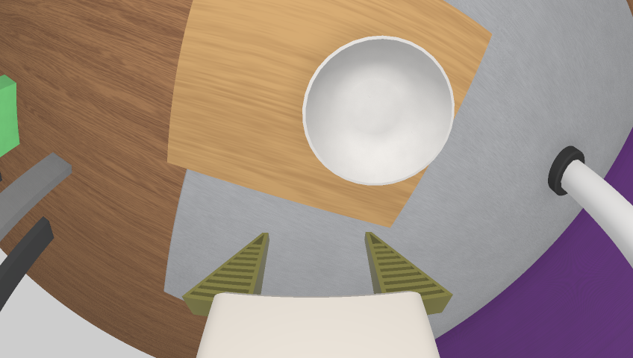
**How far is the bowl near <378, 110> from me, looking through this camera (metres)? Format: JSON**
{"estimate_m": 0.262}

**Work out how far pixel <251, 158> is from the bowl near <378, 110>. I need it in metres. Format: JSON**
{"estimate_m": 0.155}

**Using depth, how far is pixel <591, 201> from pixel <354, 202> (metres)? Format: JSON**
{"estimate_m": 0.373}

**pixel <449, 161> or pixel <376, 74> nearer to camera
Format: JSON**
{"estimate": "pixel <376, 74>"}

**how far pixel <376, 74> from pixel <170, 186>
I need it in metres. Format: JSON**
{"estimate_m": 1.163}

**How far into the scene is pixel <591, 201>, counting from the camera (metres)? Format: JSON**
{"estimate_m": 0.217}

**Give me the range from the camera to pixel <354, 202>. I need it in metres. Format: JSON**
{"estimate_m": 0.327}

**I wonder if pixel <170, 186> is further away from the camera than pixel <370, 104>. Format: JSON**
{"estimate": true}

